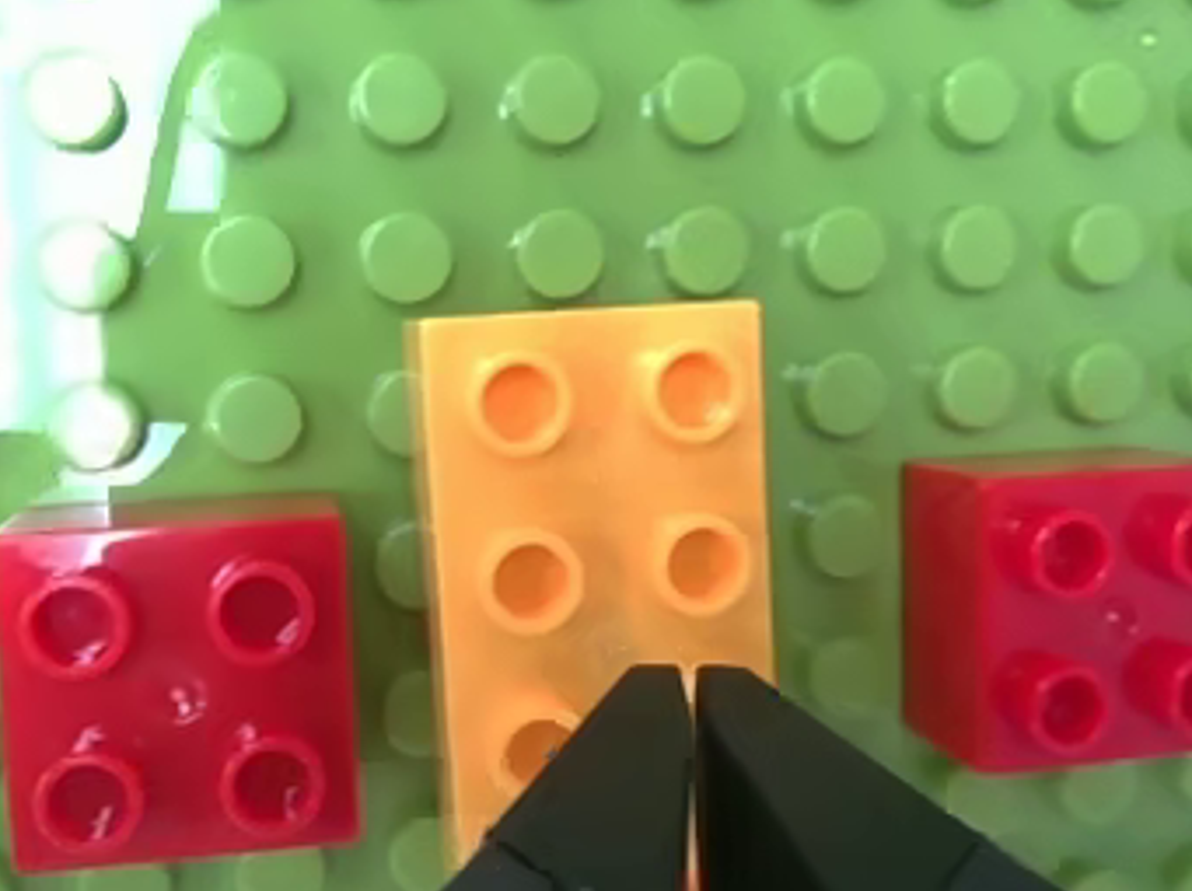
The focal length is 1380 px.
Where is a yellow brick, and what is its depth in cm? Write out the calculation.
Location: (589, 557)
Endpoints: (431, 592), (766, 566)
Apparent size = sqrt((766 - 431)^2 + (592 - 566)^2) = 336 px
Actual size ≈ 3.0 cm
Depth = focal length * actual size / apparent size = 1380 * 3.0 / 336 = 12.3 cm
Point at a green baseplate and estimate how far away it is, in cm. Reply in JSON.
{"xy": [1116, 61], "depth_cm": 16.1}
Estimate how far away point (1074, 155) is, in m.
0.162
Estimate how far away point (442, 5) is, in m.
0.145
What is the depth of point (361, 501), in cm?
15.0
